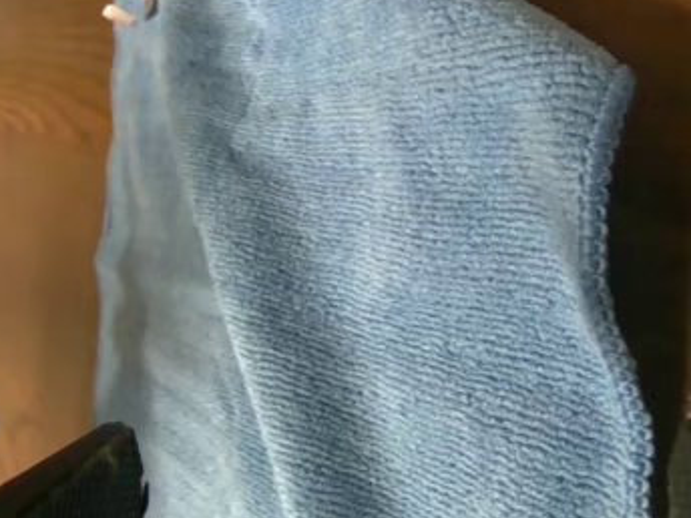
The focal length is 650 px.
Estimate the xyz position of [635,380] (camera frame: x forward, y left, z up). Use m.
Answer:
(0.117, -0.054, -0.022)

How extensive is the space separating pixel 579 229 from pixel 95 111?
1.062ft

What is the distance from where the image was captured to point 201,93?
23.5 centimetres

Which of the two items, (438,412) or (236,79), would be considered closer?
(438,412)

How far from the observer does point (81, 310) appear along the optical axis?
0.377m

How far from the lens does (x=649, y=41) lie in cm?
11.6

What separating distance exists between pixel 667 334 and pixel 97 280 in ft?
0.998

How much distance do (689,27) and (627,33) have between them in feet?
0.040

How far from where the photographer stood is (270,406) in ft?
0.601

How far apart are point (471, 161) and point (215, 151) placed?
11.2 centimetres

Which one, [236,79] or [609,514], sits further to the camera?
[236,79]

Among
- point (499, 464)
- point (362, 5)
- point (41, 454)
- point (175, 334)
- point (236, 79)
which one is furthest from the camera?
point (41, 454)

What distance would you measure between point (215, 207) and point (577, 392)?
0.444 feet

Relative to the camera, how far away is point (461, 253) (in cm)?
14.1

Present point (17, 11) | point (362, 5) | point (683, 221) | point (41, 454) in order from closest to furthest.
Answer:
point (683, 221), point (362, 5), point (41, 454), point (17, 11)

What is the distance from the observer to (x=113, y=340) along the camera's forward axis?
31.9 cm

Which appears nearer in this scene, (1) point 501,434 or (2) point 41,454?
(1) point 501,434

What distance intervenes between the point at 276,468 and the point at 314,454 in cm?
1.4

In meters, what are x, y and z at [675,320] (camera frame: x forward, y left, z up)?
(0.112, -0.059, -0.011)

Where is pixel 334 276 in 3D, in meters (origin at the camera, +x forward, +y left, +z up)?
(0.178, 0.003, -0.004)

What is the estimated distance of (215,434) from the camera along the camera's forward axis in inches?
9.10

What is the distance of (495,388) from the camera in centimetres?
13.4

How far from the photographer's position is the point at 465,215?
0.460 feet
